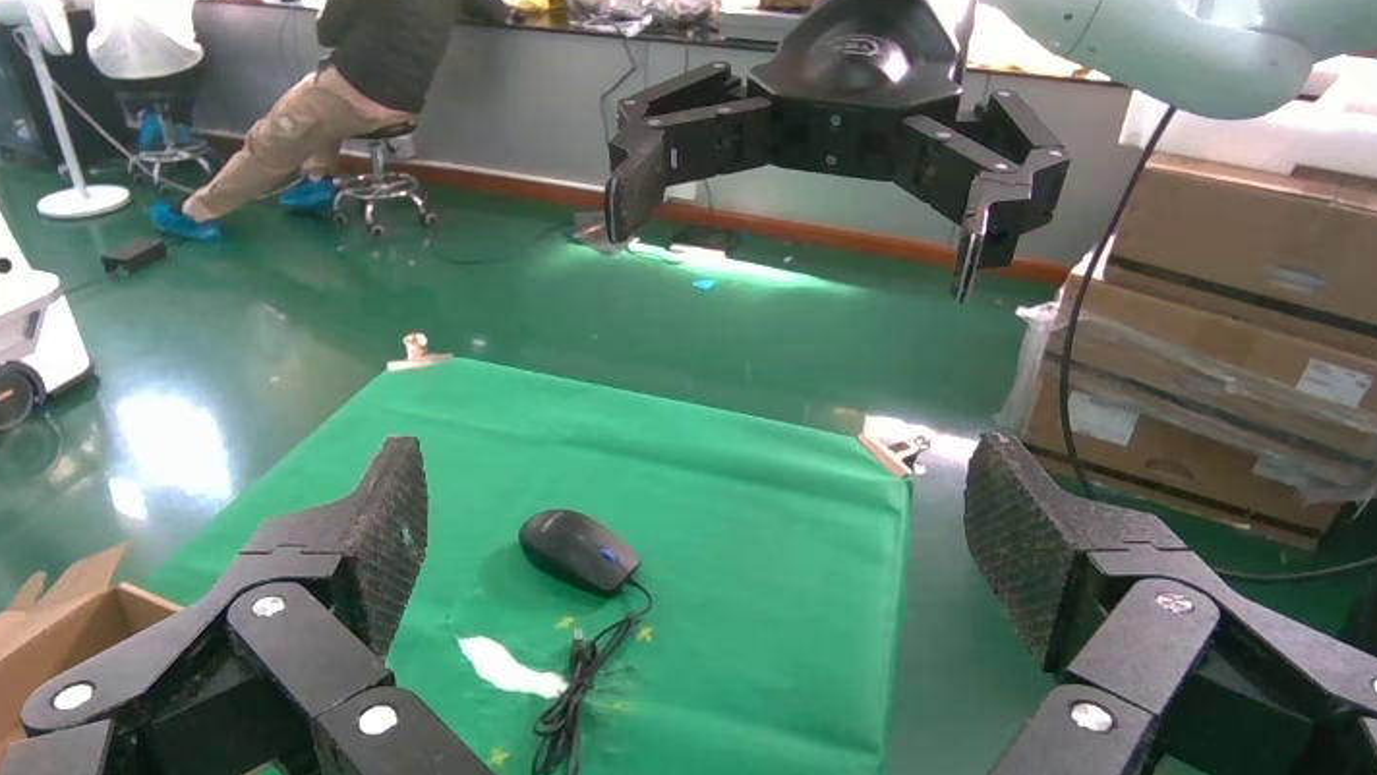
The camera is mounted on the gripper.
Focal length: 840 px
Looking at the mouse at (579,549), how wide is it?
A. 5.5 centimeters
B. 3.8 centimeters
A
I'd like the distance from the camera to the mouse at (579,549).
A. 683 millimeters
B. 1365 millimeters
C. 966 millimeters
A
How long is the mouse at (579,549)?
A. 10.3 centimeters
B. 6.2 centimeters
A
